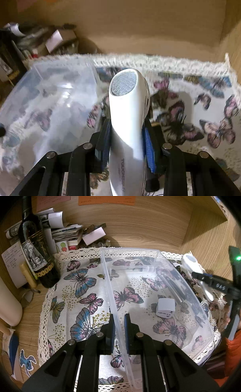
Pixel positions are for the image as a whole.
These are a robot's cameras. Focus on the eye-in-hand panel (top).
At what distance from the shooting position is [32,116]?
22.5 cm

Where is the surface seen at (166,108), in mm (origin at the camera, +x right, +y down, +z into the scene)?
(78, 18, 201)

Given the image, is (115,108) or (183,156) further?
(115,108)

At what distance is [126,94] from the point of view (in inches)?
4.06

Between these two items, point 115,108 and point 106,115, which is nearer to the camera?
point 115,108

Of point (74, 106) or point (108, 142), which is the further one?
point (74, 106)

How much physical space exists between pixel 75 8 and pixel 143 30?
210mm

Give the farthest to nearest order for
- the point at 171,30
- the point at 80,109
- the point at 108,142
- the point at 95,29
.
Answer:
the point at 95,29, the point at 171,30, the point at 80,109, the point at 108,142

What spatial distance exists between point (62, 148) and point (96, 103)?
0.10 meters

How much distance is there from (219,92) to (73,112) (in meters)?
0.30

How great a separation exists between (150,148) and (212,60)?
35.3cm

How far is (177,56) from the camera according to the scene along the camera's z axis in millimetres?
312

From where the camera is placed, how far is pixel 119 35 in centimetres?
31.8

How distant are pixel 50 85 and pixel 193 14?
404 mm

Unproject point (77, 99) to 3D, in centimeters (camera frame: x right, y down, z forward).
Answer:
(-8.9, 0.3, 24.2)

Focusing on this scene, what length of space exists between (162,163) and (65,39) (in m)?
0.36

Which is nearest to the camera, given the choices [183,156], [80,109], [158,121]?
[183,156]

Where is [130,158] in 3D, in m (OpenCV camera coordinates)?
(0.008, 0.050, 0.093)

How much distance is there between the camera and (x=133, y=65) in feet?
0.90

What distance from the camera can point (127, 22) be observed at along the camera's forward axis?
28.1 centimetres

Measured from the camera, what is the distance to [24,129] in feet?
0.67

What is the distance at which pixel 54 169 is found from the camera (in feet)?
0.18

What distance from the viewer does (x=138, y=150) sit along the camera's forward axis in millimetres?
95
